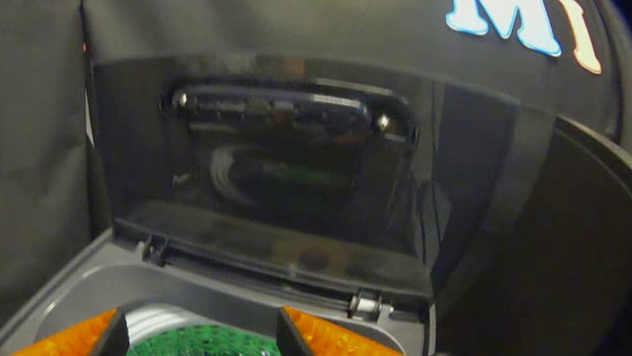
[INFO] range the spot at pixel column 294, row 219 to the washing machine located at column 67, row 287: 24.0cm
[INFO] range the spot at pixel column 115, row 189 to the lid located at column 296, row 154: 21.3cm
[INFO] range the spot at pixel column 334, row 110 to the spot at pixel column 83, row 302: 31.2cm
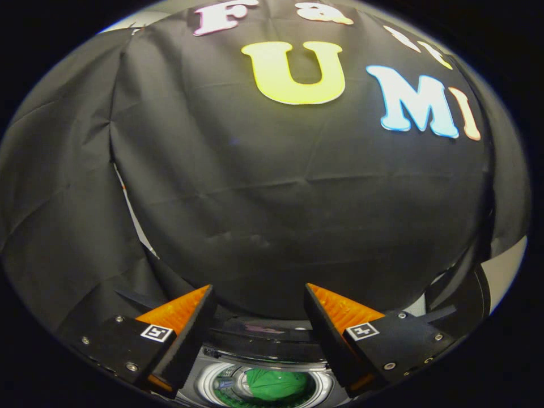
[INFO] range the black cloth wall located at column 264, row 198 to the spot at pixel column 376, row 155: 41.3cm
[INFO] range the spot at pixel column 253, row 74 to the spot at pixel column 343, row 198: 55.4cm
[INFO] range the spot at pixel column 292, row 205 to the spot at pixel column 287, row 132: 27.1cm
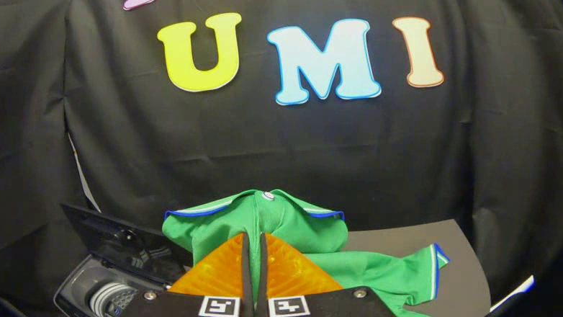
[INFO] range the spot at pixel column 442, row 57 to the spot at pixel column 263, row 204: 84.1cm
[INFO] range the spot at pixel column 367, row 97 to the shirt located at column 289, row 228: 67.1cm
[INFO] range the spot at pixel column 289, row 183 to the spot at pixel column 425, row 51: 72.6cm
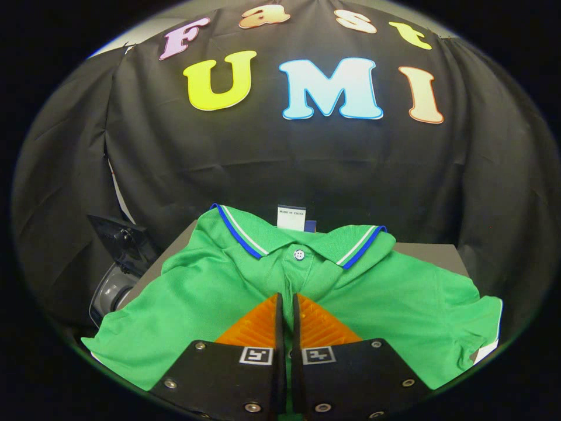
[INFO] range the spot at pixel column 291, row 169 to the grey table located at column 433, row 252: 61.0cm
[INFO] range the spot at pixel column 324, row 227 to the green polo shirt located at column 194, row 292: 71.0cm
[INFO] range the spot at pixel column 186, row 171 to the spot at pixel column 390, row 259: 84.1cm
